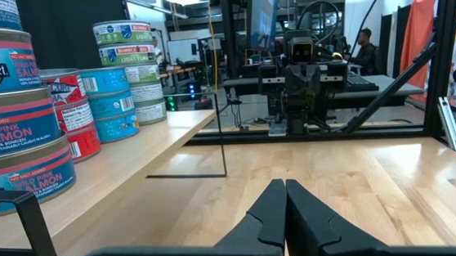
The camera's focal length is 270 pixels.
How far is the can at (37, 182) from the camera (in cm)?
21.9
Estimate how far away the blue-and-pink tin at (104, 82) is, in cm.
34.9
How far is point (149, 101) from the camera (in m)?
0.443
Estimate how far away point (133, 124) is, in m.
0.389
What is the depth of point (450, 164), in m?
0.565
